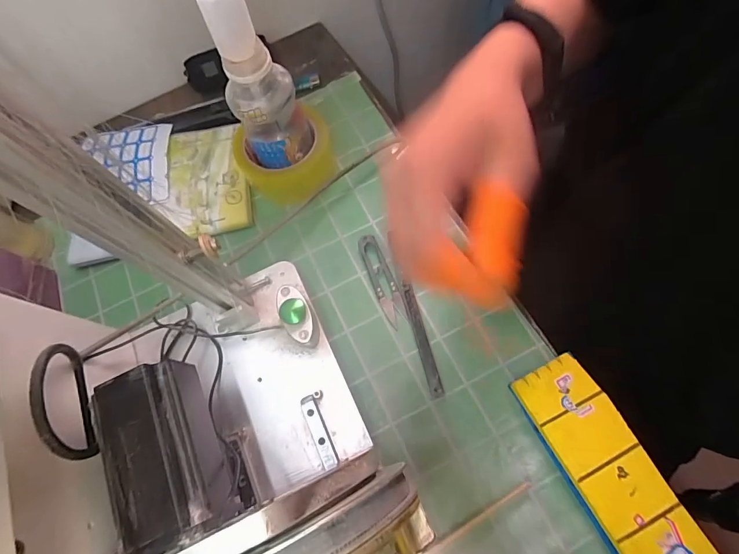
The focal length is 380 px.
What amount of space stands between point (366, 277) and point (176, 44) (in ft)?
1.303

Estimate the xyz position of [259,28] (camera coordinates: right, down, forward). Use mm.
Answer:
(-147, -332, 514)

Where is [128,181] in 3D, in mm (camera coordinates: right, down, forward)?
(-279, -111, 447)

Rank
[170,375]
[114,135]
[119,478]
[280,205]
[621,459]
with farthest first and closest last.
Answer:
1. [114,135]
2. [280,205]
3. [621,459]
4. [170,375]
5. [119,478]

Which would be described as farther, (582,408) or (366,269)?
(366,269)

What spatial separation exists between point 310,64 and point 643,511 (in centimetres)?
58.3

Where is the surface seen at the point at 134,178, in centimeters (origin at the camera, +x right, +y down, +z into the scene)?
(-27.2, -11.4, 44.7)

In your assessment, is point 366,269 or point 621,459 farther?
point 366,269

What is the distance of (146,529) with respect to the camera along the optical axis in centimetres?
22.2

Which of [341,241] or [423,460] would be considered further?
[341,241]

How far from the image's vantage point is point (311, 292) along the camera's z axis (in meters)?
0.402

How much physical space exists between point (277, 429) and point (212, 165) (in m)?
0.304

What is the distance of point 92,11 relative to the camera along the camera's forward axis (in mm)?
430

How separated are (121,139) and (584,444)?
58.8 centimetres

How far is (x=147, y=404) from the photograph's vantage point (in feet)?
0.827

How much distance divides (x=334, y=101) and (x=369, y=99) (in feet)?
0.141

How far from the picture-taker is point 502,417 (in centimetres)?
34.4

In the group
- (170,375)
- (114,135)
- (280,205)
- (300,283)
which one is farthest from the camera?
(114,135)

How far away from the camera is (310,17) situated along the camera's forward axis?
53.0 centimetres

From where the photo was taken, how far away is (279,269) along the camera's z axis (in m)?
0.389

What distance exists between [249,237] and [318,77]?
23.2 cm

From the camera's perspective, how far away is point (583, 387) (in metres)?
0.319

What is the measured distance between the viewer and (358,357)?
1.214 ft
